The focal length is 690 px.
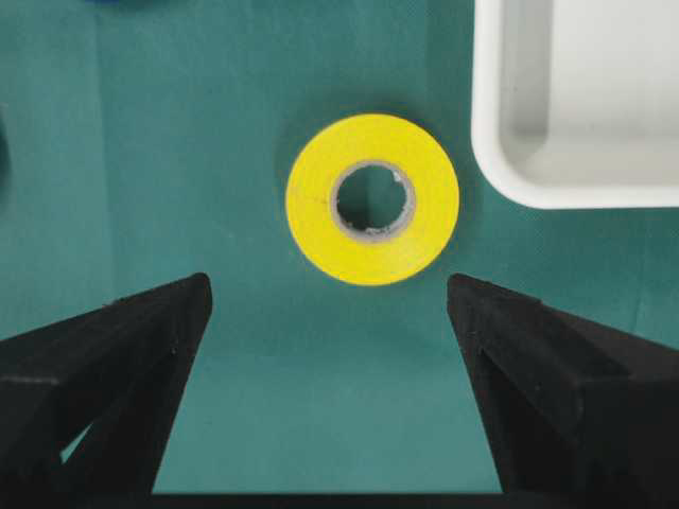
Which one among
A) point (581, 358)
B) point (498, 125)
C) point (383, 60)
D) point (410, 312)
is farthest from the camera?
point (410, 312)

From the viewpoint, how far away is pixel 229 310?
32.1 cm

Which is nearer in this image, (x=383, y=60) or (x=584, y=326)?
(x=584, y=326)

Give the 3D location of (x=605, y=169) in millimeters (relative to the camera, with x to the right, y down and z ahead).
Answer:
(114, -40, 290)

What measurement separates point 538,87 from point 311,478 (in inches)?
8.50

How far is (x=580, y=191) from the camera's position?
0.891ft

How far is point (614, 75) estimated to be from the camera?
297 mm

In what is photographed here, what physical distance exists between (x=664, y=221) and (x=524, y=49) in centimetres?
10.3

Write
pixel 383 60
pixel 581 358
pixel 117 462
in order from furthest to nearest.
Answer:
1. pixel 383 60
2. pixel 117 462
3. pixel 581 358

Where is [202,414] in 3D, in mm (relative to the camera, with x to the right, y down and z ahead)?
(-65, 74, 335)

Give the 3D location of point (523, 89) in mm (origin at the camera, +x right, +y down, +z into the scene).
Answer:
(81, -75, 297)

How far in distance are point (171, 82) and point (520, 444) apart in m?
0.228

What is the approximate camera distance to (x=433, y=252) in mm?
302

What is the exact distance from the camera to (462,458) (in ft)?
1.135

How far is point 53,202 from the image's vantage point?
0.305 m

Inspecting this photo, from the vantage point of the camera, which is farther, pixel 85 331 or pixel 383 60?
pixel 383 60

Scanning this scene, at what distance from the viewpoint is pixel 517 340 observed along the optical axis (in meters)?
0.108

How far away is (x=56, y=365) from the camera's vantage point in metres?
0.093

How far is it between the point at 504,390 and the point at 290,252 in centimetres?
19.6

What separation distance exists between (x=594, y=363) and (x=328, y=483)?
0.275m

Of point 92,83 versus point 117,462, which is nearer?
point 117,462

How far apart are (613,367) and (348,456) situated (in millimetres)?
267

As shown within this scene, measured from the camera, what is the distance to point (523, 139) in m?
0.302
